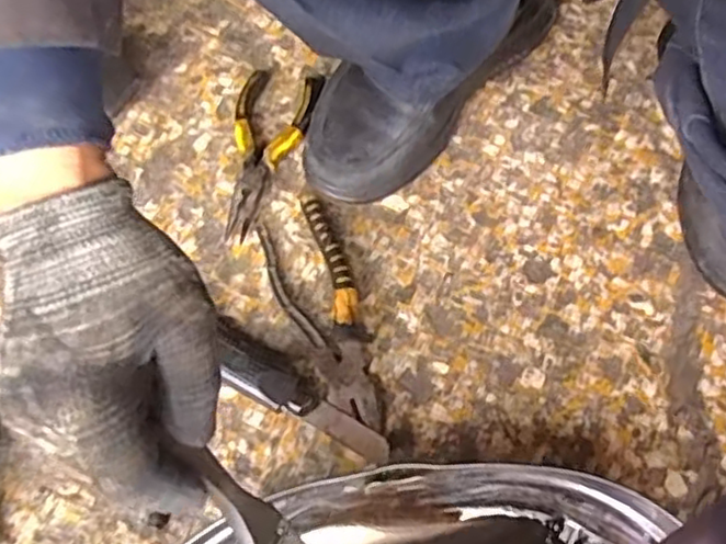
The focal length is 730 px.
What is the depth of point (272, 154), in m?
0.573
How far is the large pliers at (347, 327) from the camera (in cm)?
51.6
